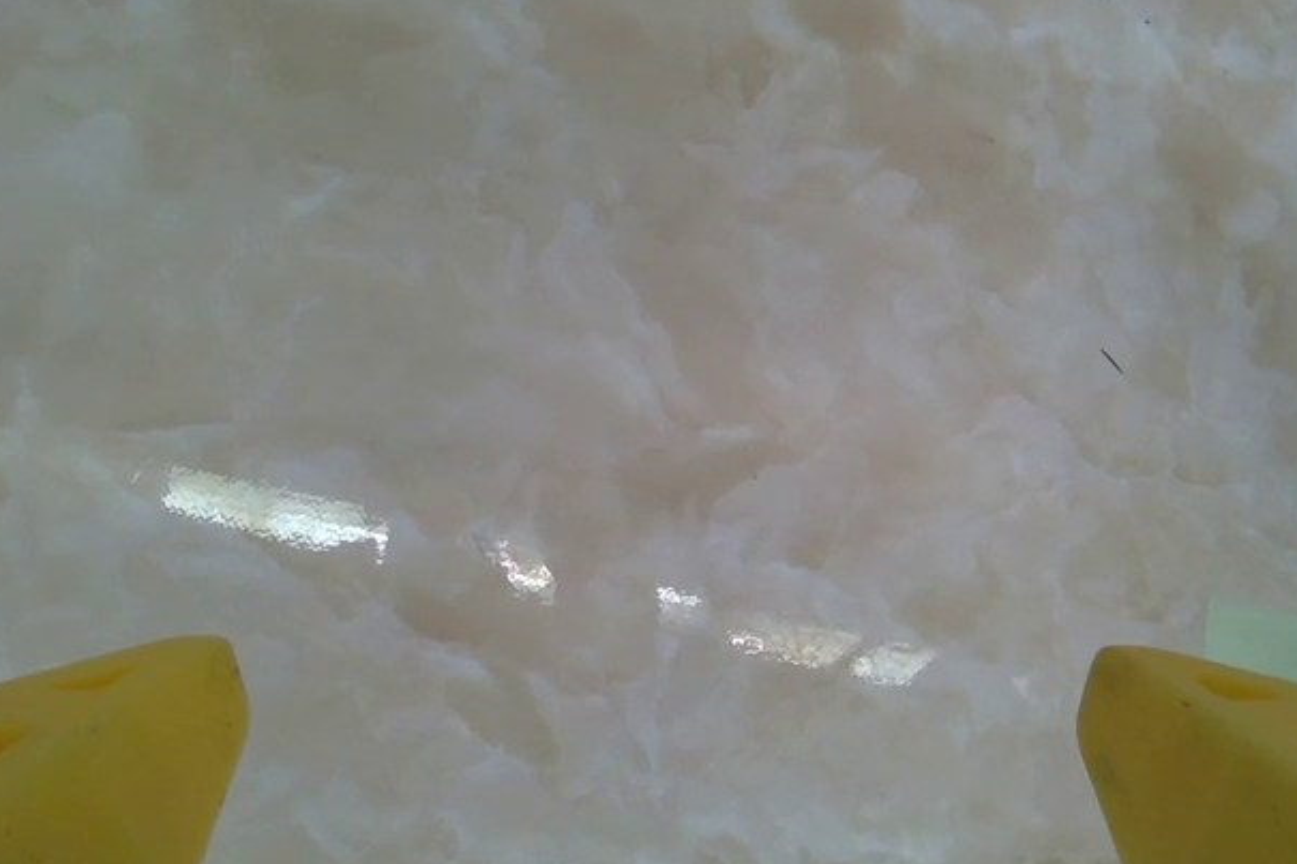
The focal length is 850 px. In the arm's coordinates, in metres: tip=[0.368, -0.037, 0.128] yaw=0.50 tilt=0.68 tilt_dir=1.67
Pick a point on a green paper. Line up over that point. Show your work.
Green paper: at (1283, 646)
Going straight down, the gripper lands at: (517, 591)
Error right in the image ~ 0.231 m
Error up in the image ~ -0.020 m
Image right, in the arm's axes = (cos(yaw), sin(yaw)) = (cos(0.50), sin(0.50)) = (0.878, 0.479)
Image up, in the arm's axes = (-sin(yaw), cos(yaw)) = (-0.479, 0.878)
Move = error right * image right + error up * image up = 0.231 * (0.878, 0.479) + (-0.020) * (-0.479, 0.878) = (0.212, 0.093) m
Target = tip + move = (0.368, -0.037) + (0.212, 0.093) = (0.580, 0.056) m
Length of the move = sqrt(0.212**2 + 0.093**2) = 0.232 m
Lined up to begin with (within 0.02 m)? 0.232 >= 0.02, so no
